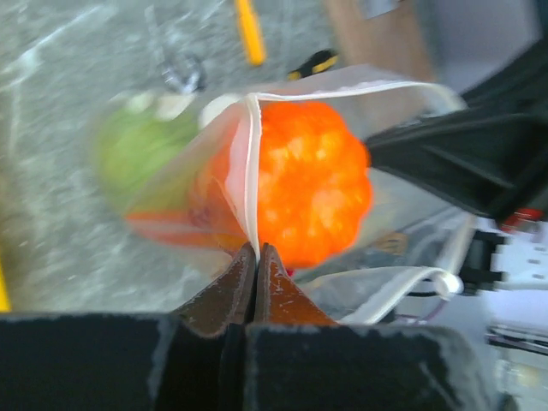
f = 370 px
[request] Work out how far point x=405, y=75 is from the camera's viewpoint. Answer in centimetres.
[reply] 62 centimetres
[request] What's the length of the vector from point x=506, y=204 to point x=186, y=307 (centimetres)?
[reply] 19 centimetres
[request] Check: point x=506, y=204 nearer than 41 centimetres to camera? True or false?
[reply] true
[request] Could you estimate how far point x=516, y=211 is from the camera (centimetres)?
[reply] 19 centimetres
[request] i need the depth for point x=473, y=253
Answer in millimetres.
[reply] 479 millimetres
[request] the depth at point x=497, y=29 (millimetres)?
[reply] 663 millimetres
